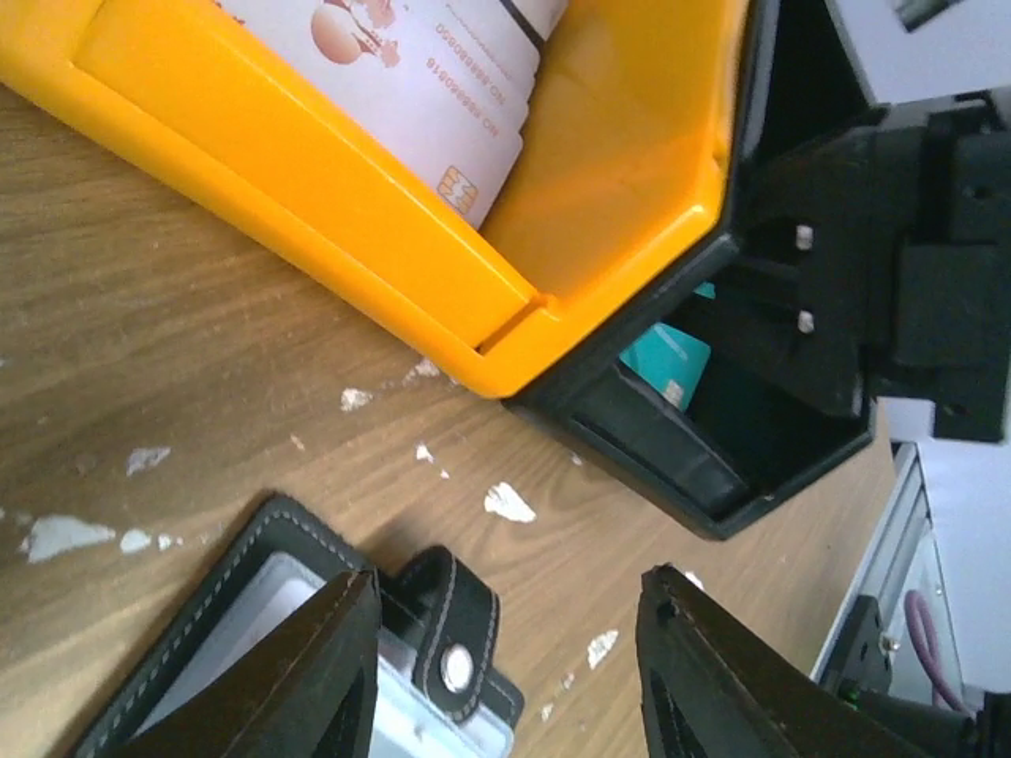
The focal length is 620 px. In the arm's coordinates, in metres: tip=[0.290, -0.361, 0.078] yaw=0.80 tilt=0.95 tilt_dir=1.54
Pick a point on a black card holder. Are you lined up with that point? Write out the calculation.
Black card holder: at (444, 608)
Going straight down, the gripper lands at: (310, 568)
Offset right in the picture ≈ 0.025 m
Offset up in the picture ≈ -0.011 m
Picture right, in the arm's axes = (cos(yaw), sin(yaw)) = (cos(0.80), sin(0.80)) = (0.697, 0.717)
Picture up, in the arm's axes = (-sin(yaw), cos(yaw)) = (-0.717, 0.697)
Move = offset right · picture right + offset up · picture up = 0.025 · (0.697, 0.717) + (-0.011) · (-0.717, 0.697) = (0.025, 0.010) m
Goal = tip + move = (0.290, -0.361) + (0.025, 0.010) = (0.315, -0.351) m
Length of the move = √(0.025² + 0.010²) = 0.027 m
Lined up (within 0.02 m)? 0.027 ≥ 0.02, so no
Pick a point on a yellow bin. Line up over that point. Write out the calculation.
Yellow bin: at (616, 185)
Going straight down, the gripper lands at: (310, 568)
Offset right in the picture ≈ 0.049 m
Offset up in the picture ≈ 0.088 m
Picture right, in the arm's axes = (cos(yaw), sin(yaw)) = (cos(0.80), sin(0.80)) = (0.697, 0.717)
Picture up, in the arm's axes = (-sin(yaw), cos(yaw)) = (-0.717, 0.697)
Move = offset right · picture right + offset up · picture up = 0.049 · (0.697, 0.717) + 0.088 · (-0.717, 0.697) = (-0.029, 0.096) m
Goal = tip + move = (0.290, -0.361) + (-0.029, 0.096) = (0.261, -0.265) m
Length of the move = √((-0.029)² + 0.096²) = 0.100 m
Lined up before the move (within 0.02 m)? 0.100 ≥ 0.02, so no
